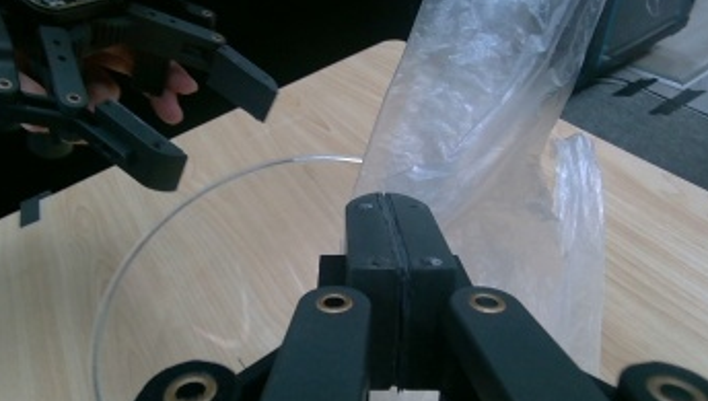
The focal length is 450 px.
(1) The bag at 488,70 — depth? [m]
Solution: 0.16
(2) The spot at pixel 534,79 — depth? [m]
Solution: 0.16
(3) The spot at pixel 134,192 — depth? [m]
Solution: 0.49
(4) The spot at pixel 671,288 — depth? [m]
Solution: 0.33
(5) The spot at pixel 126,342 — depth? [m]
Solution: 0.36
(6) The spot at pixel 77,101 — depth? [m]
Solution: 0.17
